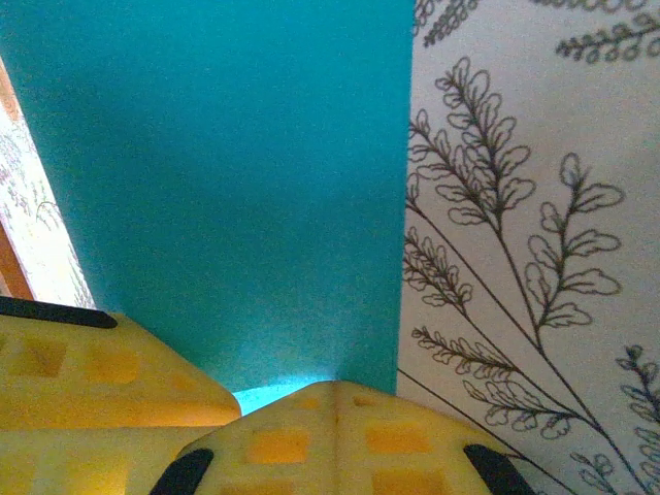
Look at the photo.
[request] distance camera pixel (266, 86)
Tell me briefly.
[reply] 6.9 cm, roughly.
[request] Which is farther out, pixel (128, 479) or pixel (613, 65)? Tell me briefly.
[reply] That's pixel (128, 479).
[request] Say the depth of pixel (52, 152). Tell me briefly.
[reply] Its depth is about 9.4 cm.
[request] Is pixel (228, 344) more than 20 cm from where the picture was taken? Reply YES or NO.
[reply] NO.
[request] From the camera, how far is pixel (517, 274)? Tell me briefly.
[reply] It's roughly 5.4 cm from the lens.
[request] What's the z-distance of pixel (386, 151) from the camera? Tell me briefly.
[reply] Maybe 6.1 cm.
